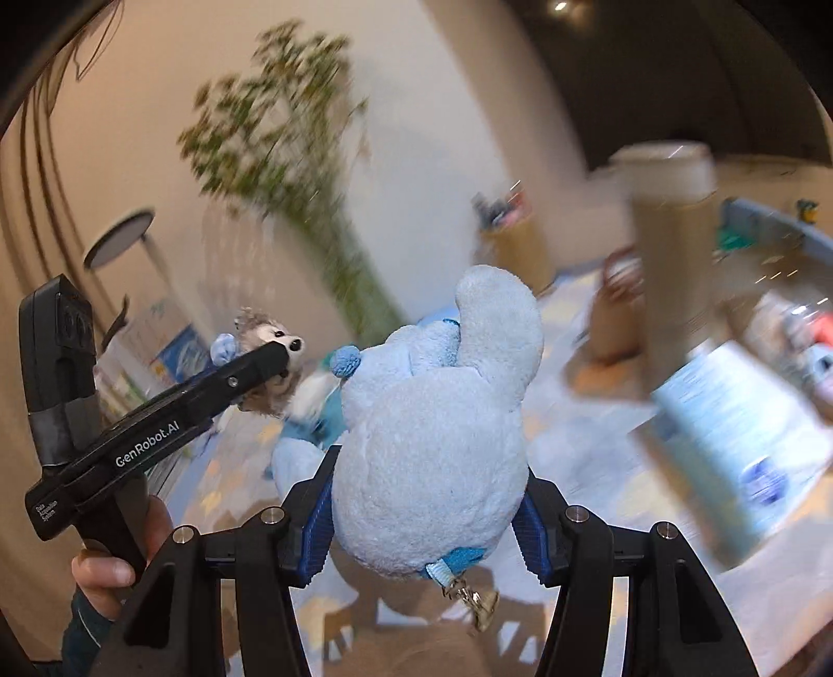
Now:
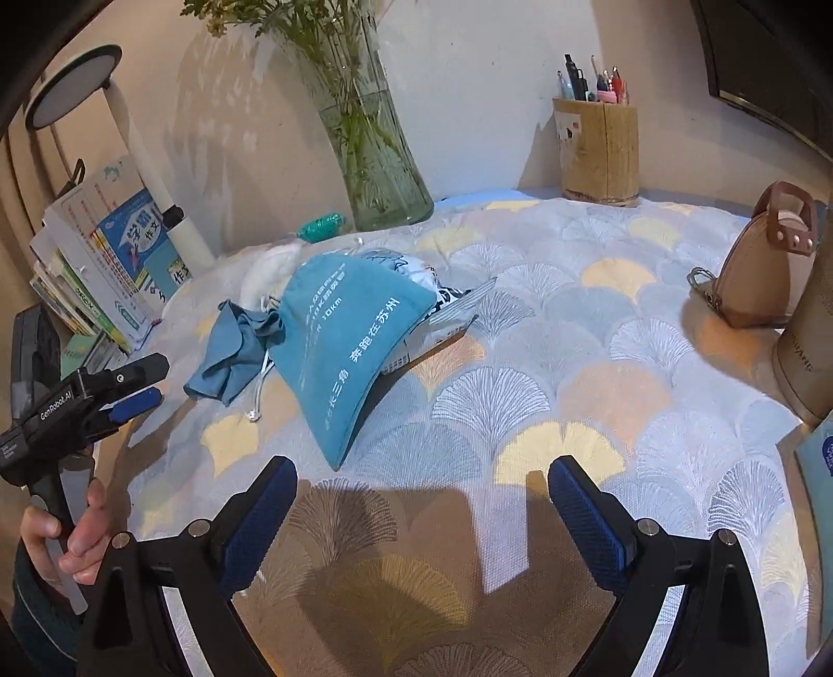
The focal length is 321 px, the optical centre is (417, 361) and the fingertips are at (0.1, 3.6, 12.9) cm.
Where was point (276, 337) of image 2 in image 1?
[324, 435]
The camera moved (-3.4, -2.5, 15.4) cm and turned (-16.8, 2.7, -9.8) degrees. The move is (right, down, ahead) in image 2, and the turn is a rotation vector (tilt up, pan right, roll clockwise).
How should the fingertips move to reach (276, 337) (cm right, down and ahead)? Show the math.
In image 1: (324, 435)
Lens distortion: small
With the camera's turn undone = (324, 435) rotated by (16.8, -2.7, 9.8) degrees = (306, 322)
Disparity in x = 306 - 276 = 30 px
Pixels from centre = 306 - 417 = -111 px
Depth = (focal length · move right - pixels from centre · move ahead) / disparity = (321 · (-3.4) - (-111) · 15.4) / 30 = (-1091.4 - (-1709.4)) / 30 = 618 / 30 = 20.6 cm
Right of the camera ≈ -9.7 cm
Down from the camera ≈ -1.7 cm
From the fingertips = (right, down, depth) - fingertips = (-9.7, -1.7, 20.6) - (0.1, 3.6, 12.9) = (-9.8, -5.3, 7.7) cm
Between the fingers? no
